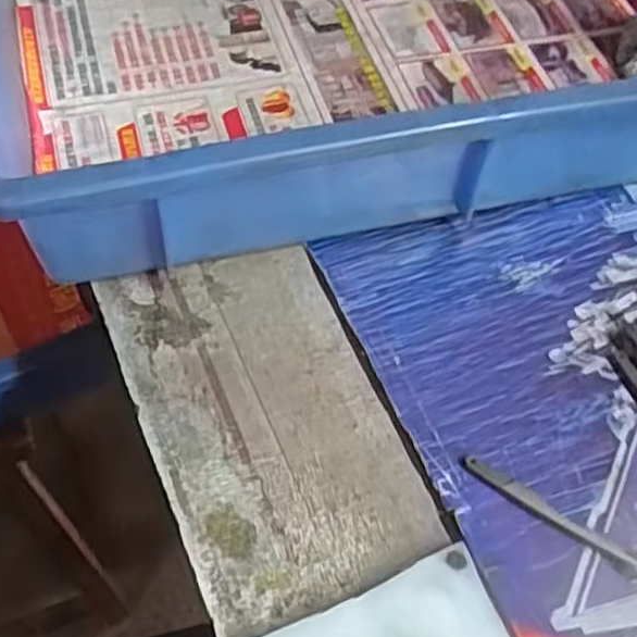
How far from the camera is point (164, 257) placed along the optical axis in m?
0.35

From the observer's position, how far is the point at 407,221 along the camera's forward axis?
39.2 cm

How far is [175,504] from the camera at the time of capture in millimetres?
305

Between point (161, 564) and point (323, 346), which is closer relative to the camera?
point (323, 346)

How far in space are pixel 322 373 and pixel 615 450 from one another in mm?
131

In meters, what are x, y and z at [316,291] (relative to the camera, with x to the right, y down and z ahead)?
(-0.001, -0.013, 0.370)

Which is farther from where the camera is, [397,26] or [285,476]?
[397,26]

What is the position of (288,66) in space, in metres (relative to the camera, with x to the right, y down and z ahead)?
(-0.018, -0.150, 0.461)

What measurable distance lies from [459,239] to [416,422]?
0.11 m

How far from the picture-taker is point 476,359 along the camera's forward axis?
1.147ft

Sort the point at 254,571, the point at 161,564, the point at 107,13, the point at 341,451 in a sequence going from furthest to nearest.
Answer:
the point at 161,564, the point at 107,13, the point at 341,451, the point at 254,571

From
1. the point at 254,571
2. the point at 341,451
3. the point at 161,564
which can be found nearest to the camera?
the point at 254,571

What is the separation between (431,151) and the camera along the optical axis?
33.9 cm

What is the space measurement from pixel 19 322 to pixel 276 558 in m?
0.35

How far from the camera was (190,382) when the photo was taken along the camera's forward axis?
33.8 centimetres

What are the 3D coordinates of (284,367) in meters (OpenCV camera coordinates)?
(-0.015, 0.022, 0.344)

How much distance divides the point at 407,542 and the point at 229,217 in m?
0.16

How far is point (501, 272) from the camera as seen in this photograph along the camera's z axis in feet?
1.25

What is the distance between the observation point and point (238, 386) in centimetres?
33.8

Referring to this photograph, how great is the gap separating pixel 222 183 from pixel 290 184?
0.03 metres

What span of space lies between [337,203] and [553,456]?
148 millimetres

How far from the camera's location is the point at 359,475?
1.040 ft

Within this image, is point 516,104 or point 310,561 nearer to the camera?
point 310,561
